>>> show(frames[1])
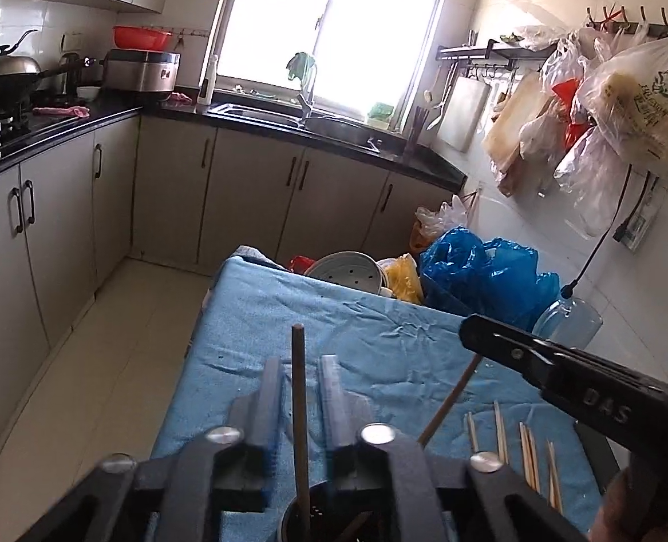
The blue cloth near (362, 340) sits 0.509 m from the camera.
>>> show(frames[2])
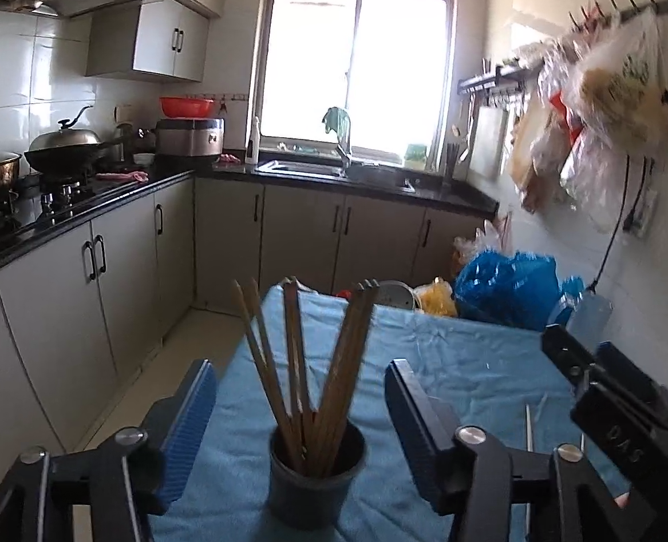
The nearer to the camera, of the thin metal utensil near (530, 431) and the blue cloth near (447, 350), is the thin metal utensil.
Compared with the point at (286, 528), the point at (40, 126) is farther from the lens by 0.730 m.
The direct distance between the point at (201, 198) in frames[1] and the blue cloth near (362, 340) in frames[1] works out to 1.218 m.
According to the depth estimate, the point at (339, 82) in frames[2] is 1.950 m from the camera.
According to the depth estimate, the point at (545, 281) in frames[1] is 0.818 m from the camera.
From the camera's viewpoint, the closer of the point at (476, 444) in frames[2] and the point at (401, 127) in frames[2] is the point at (476, 444) in frames[2].
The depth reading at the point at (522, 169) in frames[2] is 1.084 m.
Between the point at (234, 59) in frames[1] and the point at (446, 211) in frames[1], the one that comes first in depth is the point at (446, 211) in frames[1].
